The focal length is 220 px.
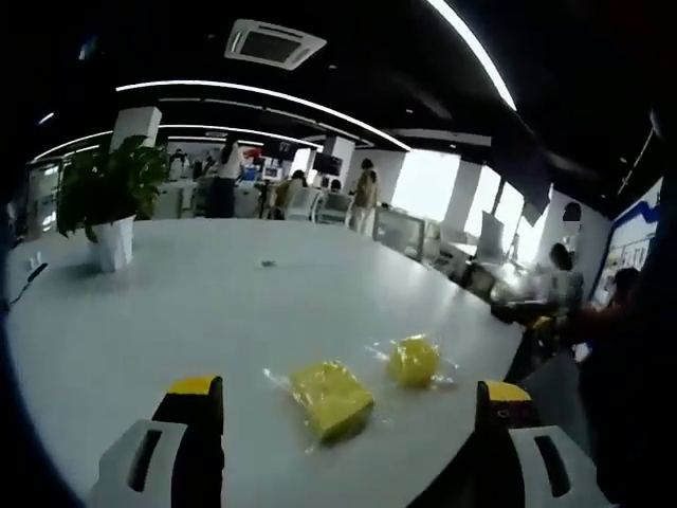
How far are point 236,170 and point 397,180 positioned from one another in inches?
141.19

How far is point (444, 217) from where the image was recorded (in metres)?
4.046

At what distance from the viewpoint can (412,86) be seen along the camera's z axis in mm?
2156

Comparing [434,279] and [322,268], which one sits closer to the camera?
[322,268]

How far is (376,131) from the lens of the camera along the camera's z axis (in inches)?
147.72

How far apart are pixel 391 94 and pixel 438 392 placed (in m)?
3.693

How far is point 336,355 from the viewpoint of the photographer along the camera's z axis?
13.39 inches

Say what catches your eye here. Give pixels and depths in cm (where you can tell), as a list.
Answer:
- squarish block (331, 398): 22.4 cm
- potted plant (106, 206)
- white table (191, 306): 32.2 cm
- rounded block (413, 360): 31.8 cm

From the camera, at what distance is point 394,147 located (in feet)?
15.157

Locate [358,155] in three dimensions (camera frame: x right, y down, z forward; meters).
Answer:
(0.219, -3.143, 5.357)

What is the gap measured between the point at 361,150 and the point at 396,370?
6030 mm

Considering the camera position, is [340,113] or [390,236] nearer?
[390,236]

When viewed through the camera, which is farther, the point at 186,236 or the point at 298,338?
the point at 186,236

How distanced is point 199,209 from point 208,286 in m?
2.741

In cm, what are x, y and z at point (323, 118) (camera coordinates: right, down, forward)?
(-59.0, -344.5, 407.1)

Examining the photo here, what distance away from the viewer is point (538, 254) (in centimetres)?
260.5

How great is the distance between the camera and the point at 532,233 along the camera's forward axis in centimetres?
266.9

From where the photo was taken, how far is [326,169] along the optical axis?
3232mm
